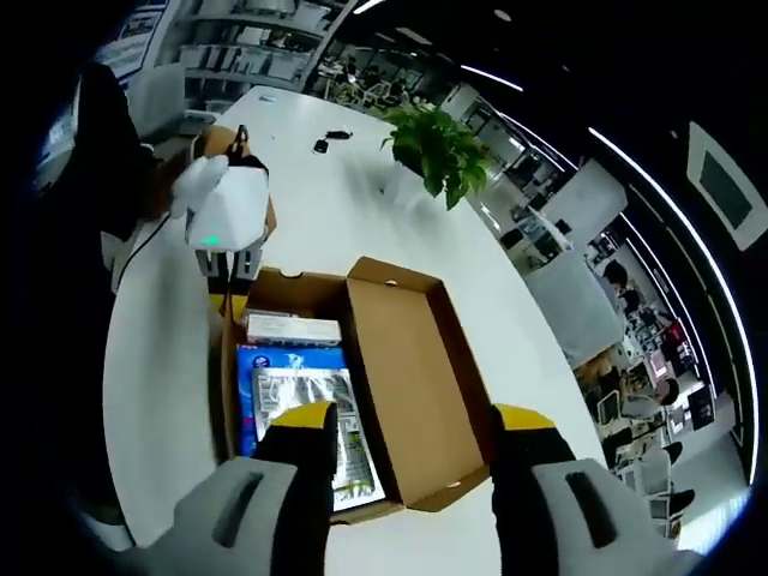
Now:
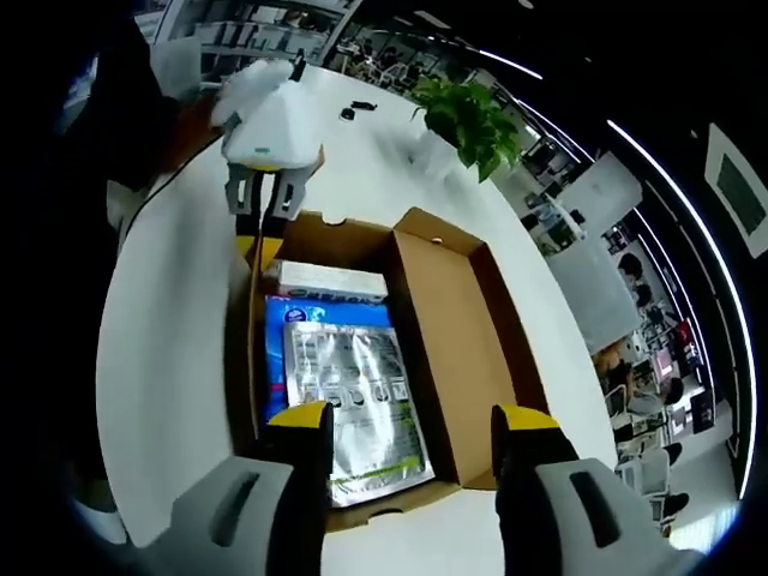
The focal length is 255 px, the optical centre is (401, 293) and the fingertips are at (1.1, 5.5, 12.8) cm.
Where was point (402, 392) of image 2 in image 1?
[352, 425]
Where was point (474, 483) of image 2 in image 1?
[417, 504]
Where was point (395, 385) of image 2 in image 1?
[346, 419]
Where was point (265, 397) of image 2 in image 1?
[240, 430]
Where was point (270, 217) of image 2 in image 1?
[235, 278]
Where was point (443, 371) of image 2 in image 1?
[387, 407]
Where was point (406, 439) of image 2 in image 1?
[356, 465]
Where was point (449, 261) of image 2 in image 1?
[404, 300]
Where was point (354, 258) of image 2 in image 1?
[315, 303]
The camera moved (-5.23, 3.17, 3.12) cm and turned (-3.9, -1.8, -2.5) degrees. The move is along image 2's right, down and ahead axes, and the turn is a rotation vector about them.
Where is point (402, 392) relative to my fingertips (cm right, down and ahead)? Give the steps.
Same point in image 1: (352, 425)
Lens distortion: too large to triangulate
Depth ≈ 23.1 cm
Right of the camera ≈ 0.1 cm
Down from the camera ≈ 9.5 cm
Offset = (right, down, depth) - fingertips = (0.1, 9.5, 23.1) - (1.1, 5.5, 12.8) = (-1.0, 4.0, 10.3) cm
Between the fingers? no
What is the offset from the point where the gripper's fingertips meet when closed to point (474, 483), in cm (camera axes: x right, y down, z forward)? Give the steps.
Same point in image 1: (417, 504)
Lens distortion: too large to triangulate
Depth ≈ 17.8 cm
Right of the camera ≈ 6.7 cm
Down from the camera ≈ 17.4 cm
Offset = (right, down, depth) - fingertips = (6.7, 17.4, 17.8) - (1.1, 5.5, 12.8) = (5.6, 11.9, 5.0) cm
Between the fingers? no
